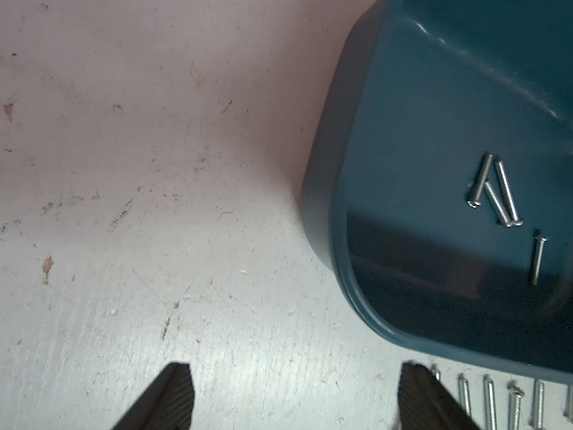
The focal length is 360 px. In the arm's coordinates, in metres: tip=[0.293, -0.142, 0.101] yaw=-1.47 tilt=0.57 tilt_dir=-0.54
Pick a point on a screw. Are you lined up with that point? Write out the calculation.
Screw: at (514, 391)
Spot straight below the gripper: (227, 286)
Error right in the picture ≈ 0.198 m
Error up in the picture ≈ -0.088 m
Picture right, in the arm's axes = (cos(yaw), sin(yaw)) = (cos(-1.47), sin(-1.47)) = (0.101, -0.995)
Picture up, in the arm's axes = (-sin(yaw), cos(yaw)) = (0.995, 0.101)
Move = error right * picture right + error up * picture up = 0.198 * (0.101, -0.995) + (-0.088) * (0.995, 0.101) = (-0.068, -0.206) m
Goal = tip + move = (0.293, -0.142) + (-0.068, -0.206) = (0.225, -0.348) m
Distance to move = sqrt((-0.068)^2 + (-0.206)^2) = 0.217 m
Lined up (within 0.02 m)? 0.217 >= 0.02, so no
